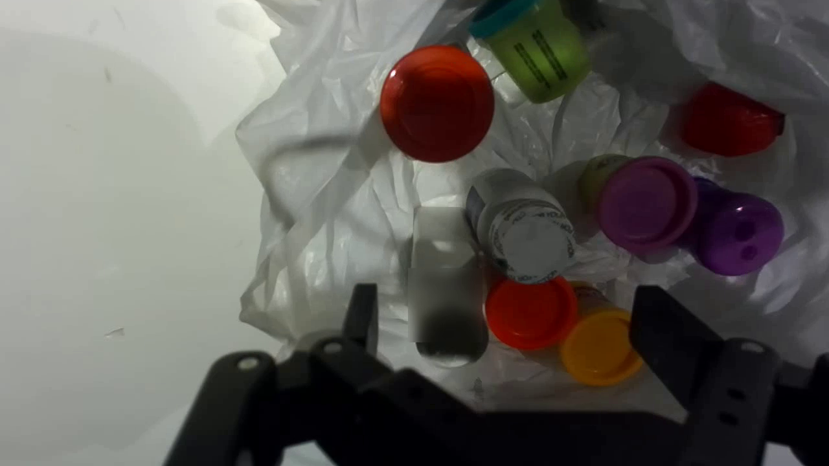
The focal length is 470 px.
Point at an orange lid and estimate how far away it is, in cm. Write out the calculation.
Location: (436, 94)
Edges: (396, 145), (477, 63)
Apparent size = √((477 − 396)² + (145 − 63)²) = 115 px
Actual size ≈ 4.2 cm
Depth = focal length × actual size / apparent size = 470 × 4.2 / 115 = 17.2 cm
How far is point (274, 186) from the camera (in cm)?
21.6
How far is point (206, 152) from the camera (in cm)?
29.2
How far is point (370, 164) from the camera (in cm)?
25.4
